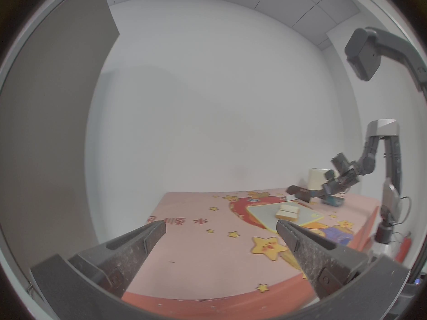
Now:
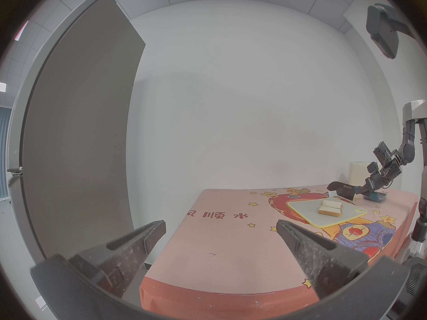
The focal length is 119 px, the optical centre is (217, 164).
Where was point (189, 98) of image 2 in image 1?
[156, 97]
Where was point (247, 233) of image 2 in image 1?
[206, 239]
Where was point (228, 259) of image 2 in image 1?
[186, 267]
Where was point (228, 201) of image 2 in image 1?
[190, 206]
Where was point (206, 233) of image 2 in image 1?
[165, 241]
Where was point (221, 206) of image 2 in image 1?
[182, 211]
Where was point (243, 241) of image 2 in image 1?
[201, 247]
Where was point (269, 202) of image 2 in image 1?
[229, 206]
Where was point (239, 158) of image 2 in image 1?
[202, 162]
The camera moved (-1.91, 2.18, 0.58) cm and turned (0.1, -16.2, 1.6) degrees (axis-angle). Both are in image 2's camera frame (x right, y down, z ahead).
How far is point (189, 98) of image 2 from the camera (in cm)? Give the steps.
In image 1: (156, 97)
Lens distortion: too large to triangulate
Estimated depth ~ 66.3 cm
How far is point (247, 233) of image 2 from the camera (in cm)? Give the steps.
In image 1: (206, 239)
Lens distortion: too large to triangulate
Estimated depth ~ 25.2 cm
